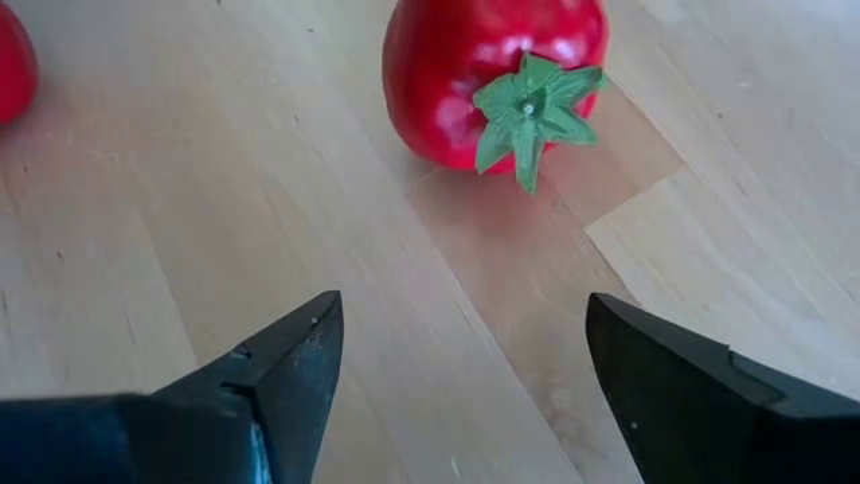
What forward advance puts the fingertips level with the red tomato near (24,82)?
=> around 9.5 cm
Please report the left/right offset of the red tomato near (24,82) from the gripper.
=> left: 17.7 cm
